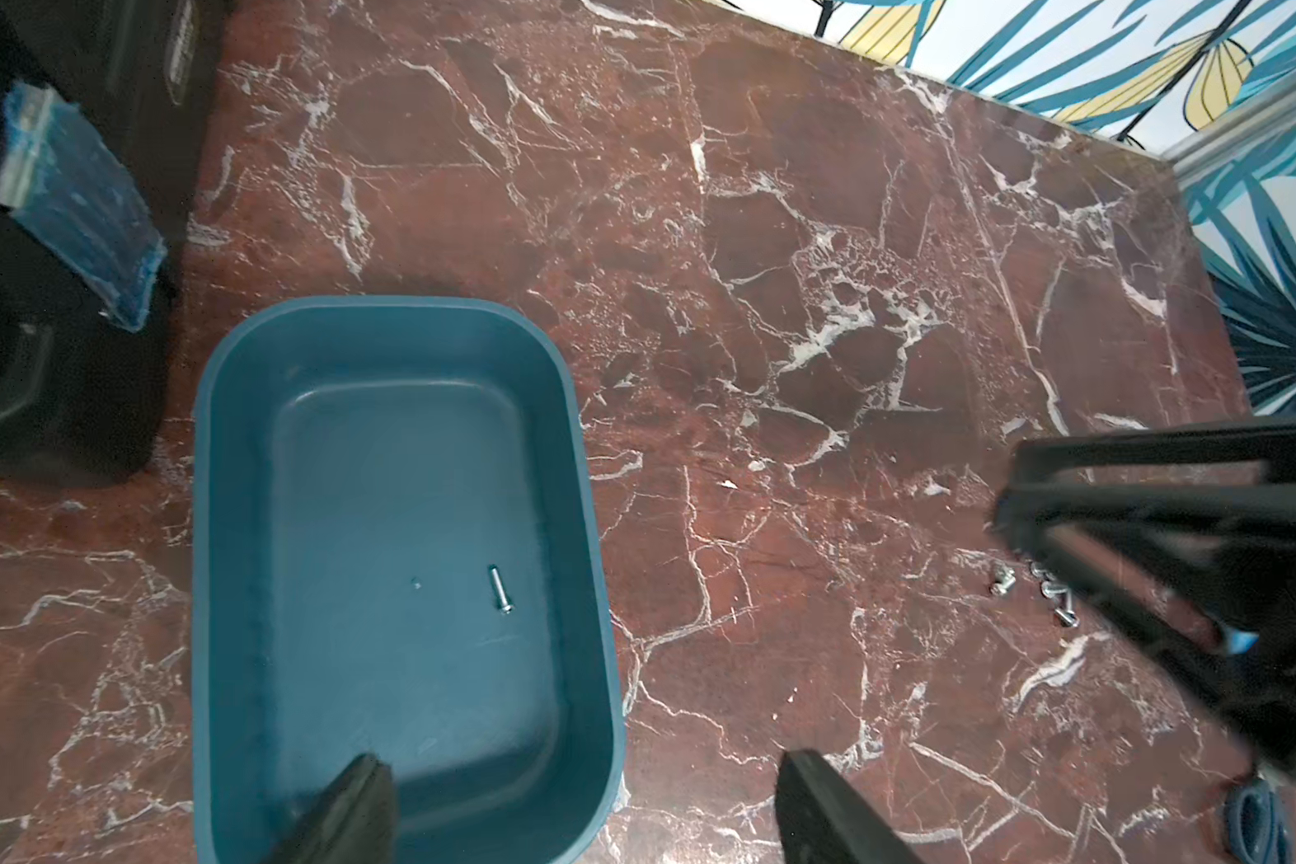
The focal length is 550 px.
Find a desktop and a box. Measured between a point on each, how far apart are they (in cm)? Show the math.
Desktop: at (738, 224), depth: about 43.1 cm
Box: at (227, 515), depth: about 23.9 cm
Offset in the image plane: about 33.7 cm
Depth offset = 43.1 - 23.9 = 19.2 cm
Total distance = sqrt(offset in the image plane^2 + depth offset^2) = sqrt(33.7^2 + 19.2^2) = 38.8 cm
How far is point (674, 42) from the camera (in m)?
0.46
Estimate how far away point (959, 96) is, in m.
0.56
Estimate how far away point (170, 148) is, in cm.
26.9
